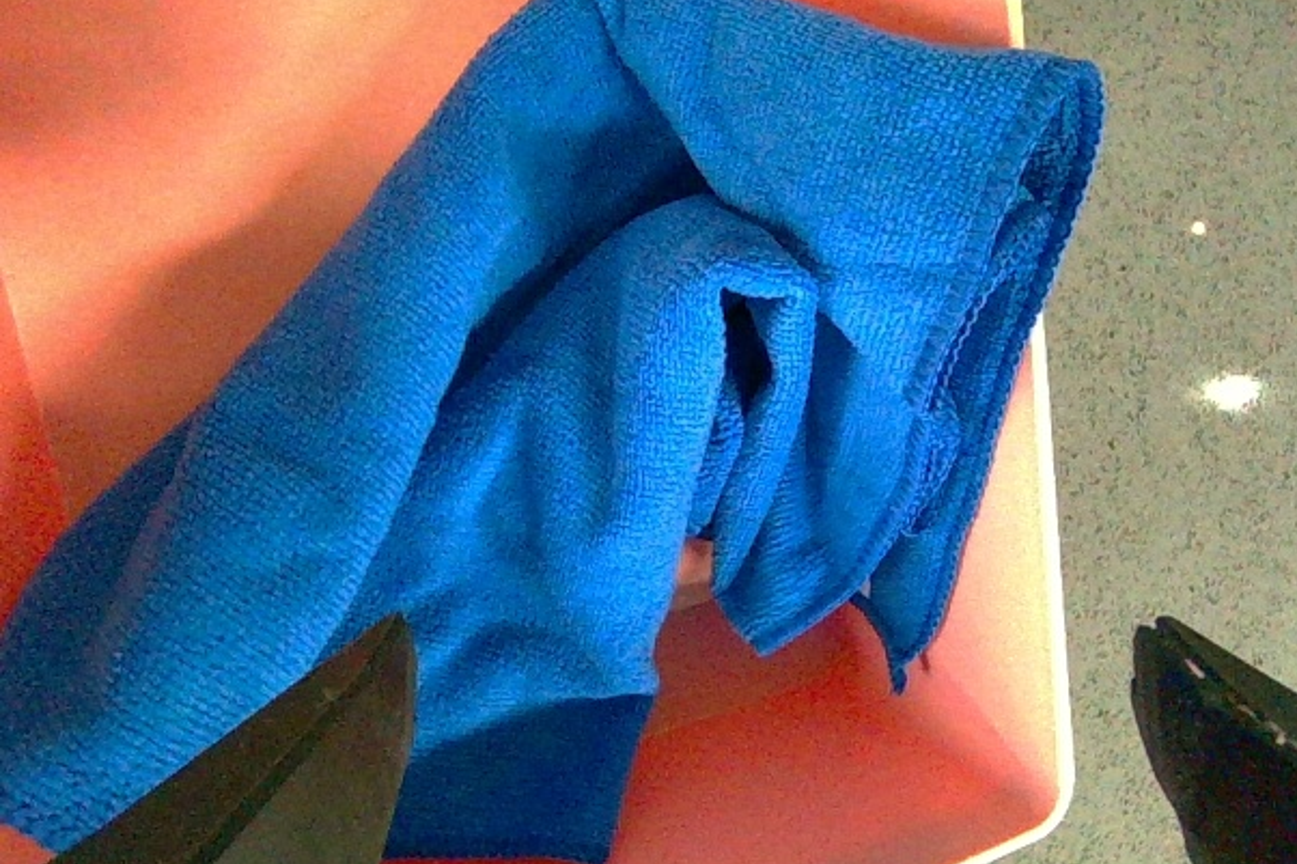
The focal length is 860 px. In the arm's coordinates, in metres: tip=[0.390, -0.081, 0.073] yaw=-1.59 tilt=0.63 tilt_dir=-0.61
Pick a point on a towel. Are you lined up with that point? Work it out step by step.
Towel: at (628, 440)
Spot straight below the gripper: (551, 537)
Gap right in the image ≈ 0.013 m
Gap up in the image ≈ 0.023 m
Image right, in the arm's axes = (cos(yaw), sin(yaw)) = (cos(-1.59), sin(-1.59)) = (-0.019, -1.000)
Image up, in the arm's axes = (-sin(yaw), cos(yaw)) = (1.000, -0.019)
Move = gap right · image right + gap up · image up = 0.013 · (-0.019, -1.000) + 0.023 · (1.000, -0.019) = (0.023, -0.013) m
Goal = tip + move = (0.390, -0.081) + (0.023, -0.013) = (0.413, -0.094) m
Length of the move = √(0.023² + (-0.013)²) = 0.026 m
Lined up (within 0.02 m)? 0.026 ≥ 0.02, so no
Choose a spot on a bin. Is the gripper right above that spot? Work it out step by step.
Bin: at (862, 785)
Spot straight below the gripper: (551, 537)
Gap right in the image ≈ 0.085 m
Gap up in the image ≈ -0.069 m
Image right, in the arm's axes = (cos(yaw), sin(yaw)) = (cos(-1.59), sin(-1.59)) = (-0.019, -1.000)
Image up, in the arm's axes = (-sin(yaw), cos(yaw)) = (1.000, -0.019)
Move = gap right · image right + gap up · image up = 0.085 · (-0.019, -1.000) + (-0.069) · (1.000, -0.019) = (-0.071, -0.084) m
Goal = tip + move = (0.390, -0.081) + (-0.071, -0.084) = (0.319, -0.165) m
Length of the move = √((-0.071)² + (-0.084)²) = 0.110 m
Lined up (within 0.02 m)? 0.110 ≥ 0.02, so no
